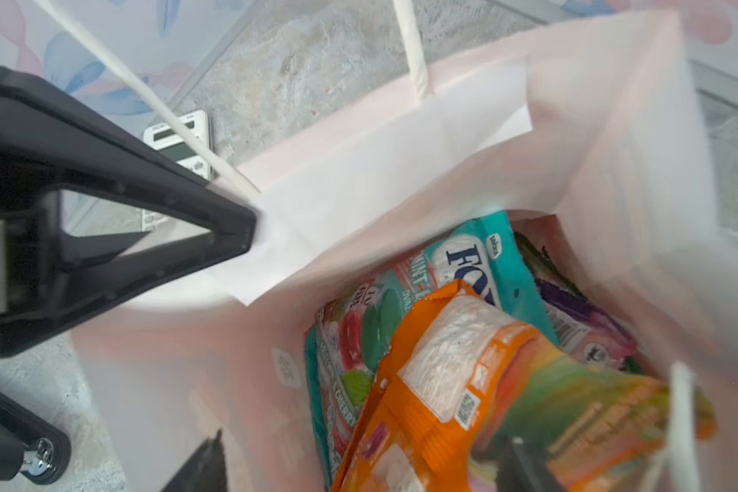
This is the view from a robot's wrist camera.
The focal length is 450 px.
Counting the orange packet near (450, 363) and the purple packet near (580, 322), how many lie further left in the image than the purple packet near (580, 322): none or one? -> one
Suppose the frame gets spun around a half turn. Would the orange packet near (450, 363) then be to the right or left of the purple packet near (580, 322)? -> right
